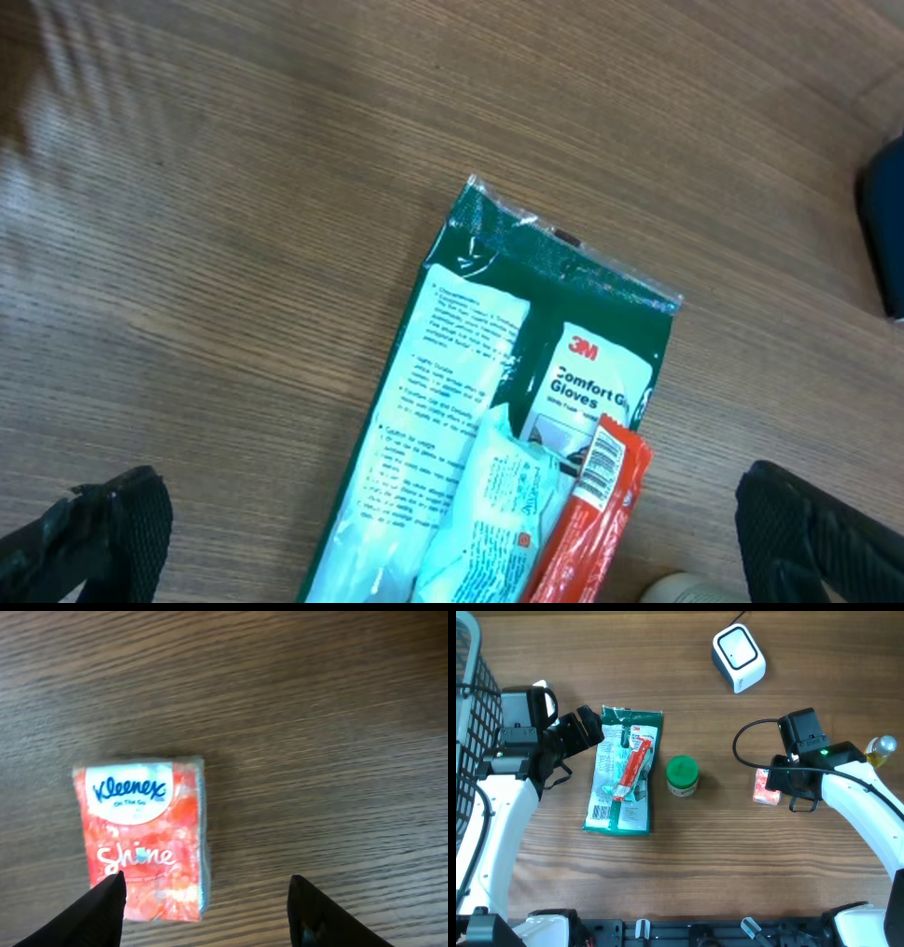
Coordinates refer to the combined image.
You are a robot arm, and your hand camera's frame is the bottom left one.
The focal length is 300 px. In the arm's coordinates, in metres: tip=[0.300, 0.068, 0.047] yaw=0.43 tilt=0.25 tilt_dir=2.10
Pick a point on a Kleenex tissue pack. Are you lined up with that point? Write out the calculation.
Kleenex tissue pack: pixel (142, 835)
Spot straight below the gripper: (208, 844)
Gap right in the image ≈ -0.027 m
Gap up in the image ≈ 0.005 m
Image right, in the arm's axes = (cos(yaw), sin(yaw)) = (cos(0.43), sin(0.43)) = (0.909, 0.417)
Image up, in the arm's axes = (-sin(yaw), cos(yaw)) = (-0.417, 0.909)
Move = gap right * image right + gap up * image up = -0.027 * (0.909, 0.417) + 0.005 * (-0.417, 0.909) = (-0.027, -0.007) m
Target = tip + move = (0.300, 0.068) + (-0.027, -0.007) = (0.273, 0.061) m
Distance to move = sqrt((-0.027)^2 + (-0.007)^2) = 0.028 m
Lined up (within 0.02 m)? 0.028 >= 0.02, so no
